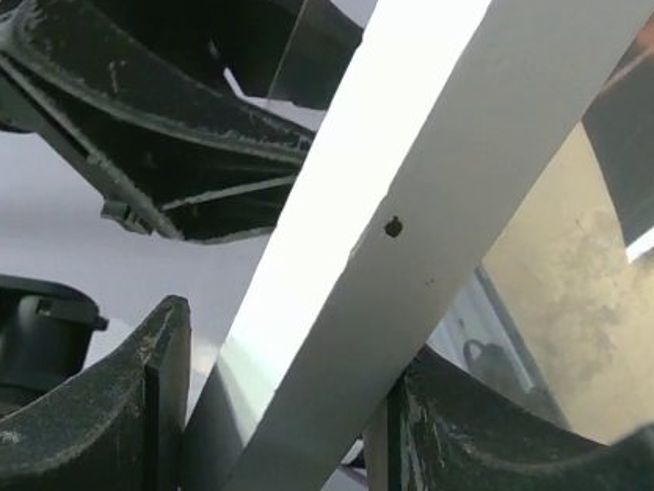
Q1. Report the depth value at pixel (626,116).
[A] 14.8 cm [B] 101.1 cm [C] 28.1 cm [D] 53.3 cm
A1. [D] 53.3 cm

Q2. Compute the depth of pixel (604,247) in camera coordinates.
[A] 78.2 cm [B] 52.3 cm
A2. [B] 52.3 cm

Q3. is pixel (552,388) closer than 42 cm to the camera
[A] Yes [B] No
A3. [B] No

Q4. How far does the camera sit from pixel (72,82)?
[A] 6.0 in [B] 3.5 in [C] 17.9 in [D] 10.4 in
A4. [A] 6.0 in

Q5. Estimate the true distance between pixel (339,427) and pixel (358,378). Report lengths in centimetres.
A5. 1.0 cm

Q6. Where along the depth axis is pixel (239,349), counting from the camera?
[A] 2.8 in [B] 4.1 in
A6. [B] 4.1 in

